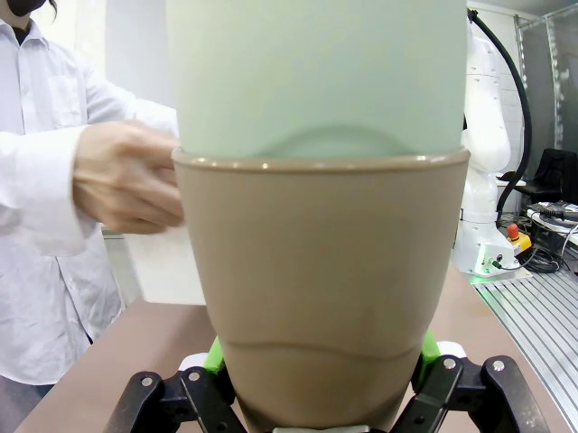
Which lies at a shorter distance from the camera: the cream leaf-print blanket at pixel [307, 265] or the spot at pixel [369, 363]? no cream leaf-print blanket visible
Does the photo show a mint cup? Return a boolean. true
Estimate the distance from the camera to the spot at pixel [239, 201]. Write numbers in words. six centimetres
